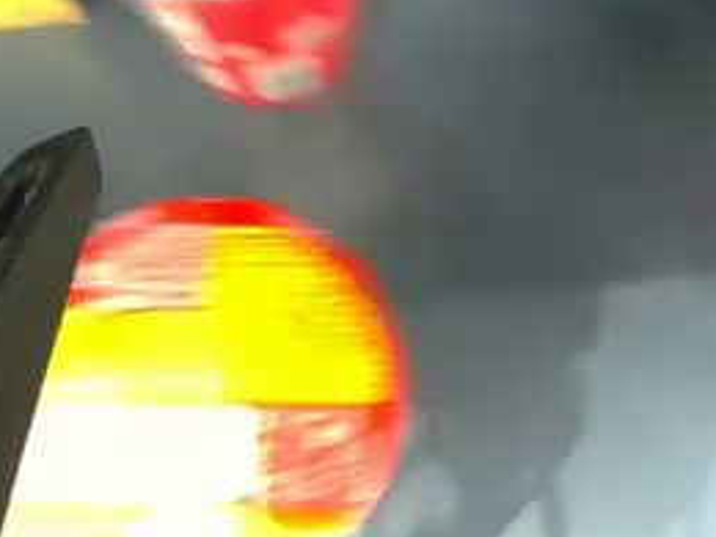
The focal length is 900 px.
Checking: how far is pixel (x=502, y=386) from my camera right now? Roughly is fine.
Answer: 32 centimeters
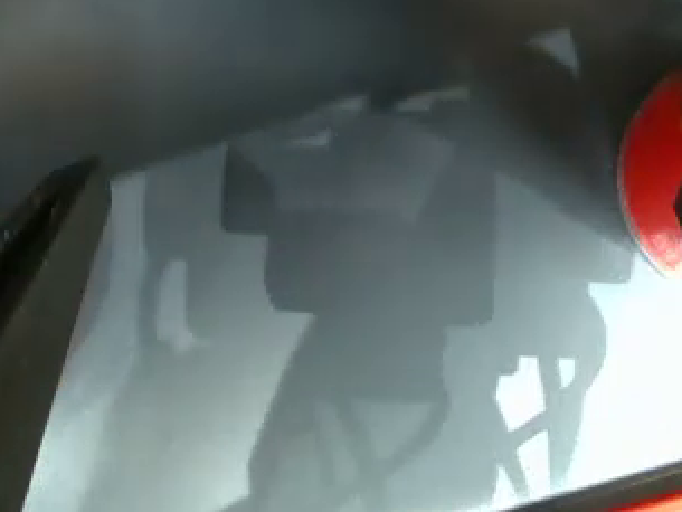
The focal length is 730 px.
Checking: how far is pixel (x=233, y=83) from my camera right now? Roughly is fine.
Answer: 21 centimeters
